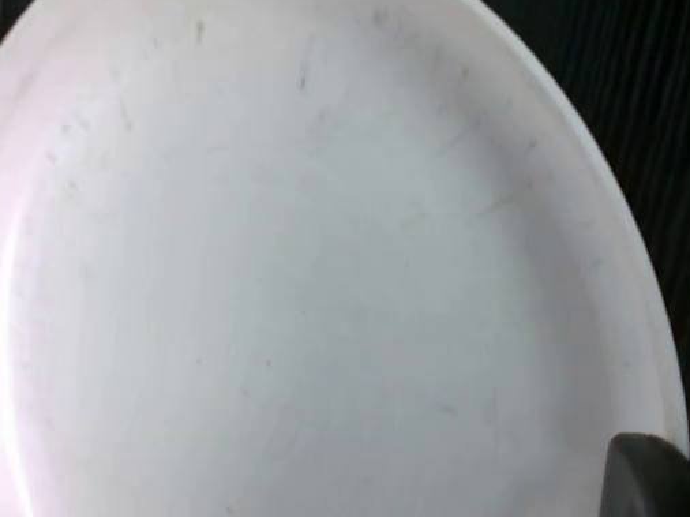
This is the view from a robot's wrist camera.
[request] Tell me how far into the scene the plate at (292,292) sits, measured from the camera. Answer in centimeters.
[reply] 17.9 cm
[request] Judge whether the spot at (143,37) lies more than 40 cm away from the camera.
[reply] no
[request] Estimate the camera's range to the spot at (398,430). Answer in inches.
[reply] 6.6 in
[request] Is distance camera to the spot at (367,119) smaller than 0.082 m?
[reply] no
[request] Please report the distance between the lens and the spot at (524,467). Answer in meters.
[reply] 0.157 m
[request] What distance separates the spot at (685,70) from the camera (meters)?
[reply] 0.262 m
